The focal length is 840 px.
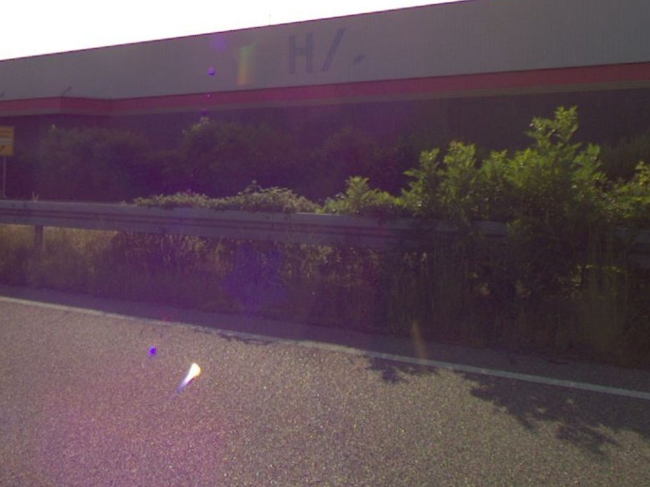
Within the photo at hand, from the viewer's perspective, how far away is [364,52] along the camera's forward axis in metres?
42.5

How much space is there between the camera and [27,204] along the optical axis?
1141 cm

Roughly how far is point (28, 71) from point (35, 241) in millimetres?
49221

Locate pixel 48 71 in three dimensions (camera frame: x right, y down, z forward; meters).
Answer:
(-18.85, -11.28, 54.43)

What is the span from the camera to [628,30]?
120ft

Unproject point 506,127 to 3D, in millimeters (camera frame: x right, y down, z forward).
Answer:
(8033, -5197, 39412)

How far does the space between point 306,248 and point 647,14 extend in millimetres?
31939

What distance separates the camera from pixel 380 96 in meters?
42.4

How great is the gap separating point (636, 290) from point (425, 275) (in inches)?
67.6

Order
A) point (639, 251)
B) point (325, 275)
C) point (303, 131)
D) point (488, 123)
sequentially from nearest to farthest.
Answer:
point (639, 251), point (325, 275), point (488, 123), point (303, 131)

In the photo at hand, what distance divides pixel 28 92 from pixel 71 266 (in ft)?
166

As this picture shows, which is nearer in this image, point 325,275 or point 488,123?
point 325,275

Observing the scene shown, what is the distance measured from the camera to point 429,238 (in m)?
7.83

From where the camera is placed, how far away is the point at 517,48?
38.7 m

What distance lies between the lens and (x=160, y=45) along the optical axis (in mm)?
49159

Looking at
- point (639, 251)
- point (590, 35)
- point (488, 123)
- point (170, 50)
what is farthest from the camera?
point (170, 50)

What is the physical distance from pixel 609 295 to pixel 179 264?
4.39 m

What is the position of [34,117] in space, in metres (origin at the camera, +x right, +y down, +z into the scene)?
(-17.90, -7.43, 49.41)

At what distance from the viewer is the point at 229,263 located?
9601 mm

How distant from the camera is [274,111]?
45.5m

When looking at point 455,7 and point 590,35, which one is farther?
point 455,7

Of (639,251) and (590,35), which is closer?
(639,251)

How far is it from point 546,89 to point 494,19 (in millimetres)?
3920
